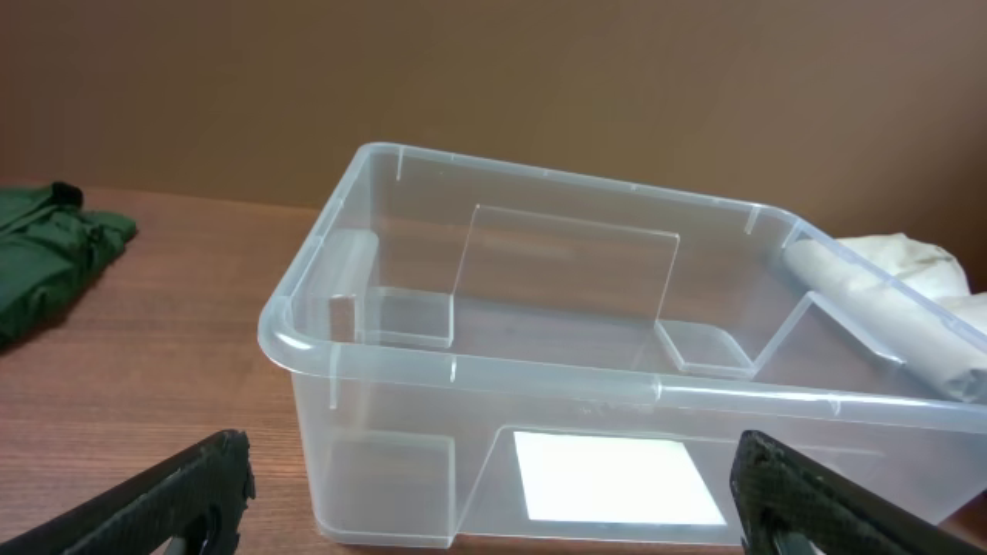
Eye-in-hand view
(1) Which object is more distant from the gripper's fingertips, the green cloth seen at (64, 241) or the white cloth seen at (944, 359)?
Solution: the green cloth
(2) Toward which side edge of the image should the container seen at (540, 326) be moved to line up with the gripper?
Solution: left
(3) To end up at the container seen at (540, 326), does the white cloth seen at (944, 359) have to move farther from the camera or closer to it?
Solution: farther
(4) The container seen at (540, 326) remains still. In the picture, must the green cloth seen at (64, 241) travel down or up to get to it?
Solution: down
